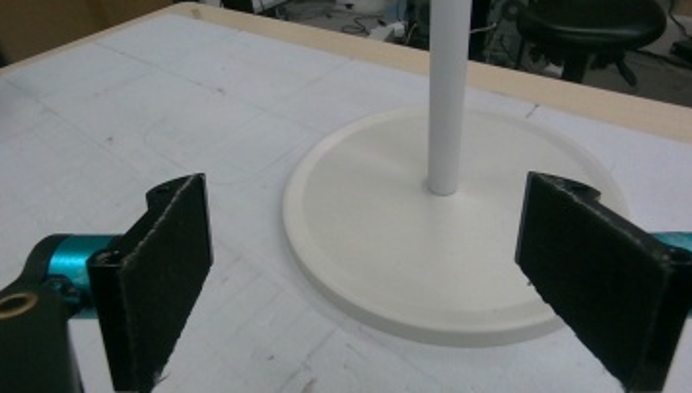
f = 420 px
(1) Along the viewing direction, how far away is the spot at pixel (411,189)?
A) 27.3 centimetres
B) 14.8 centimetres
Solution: A
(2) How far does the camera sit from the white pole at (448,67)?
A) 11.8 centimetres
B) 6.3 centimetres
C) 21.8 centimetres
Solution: C
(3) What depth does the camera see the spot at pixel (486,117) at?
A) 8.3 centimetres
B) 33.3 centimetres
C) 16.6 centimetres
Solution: B
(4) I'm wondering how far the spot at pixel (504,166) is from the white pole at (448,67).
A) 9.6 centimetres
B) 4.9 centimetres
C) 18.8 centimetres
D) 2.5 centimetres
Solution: A
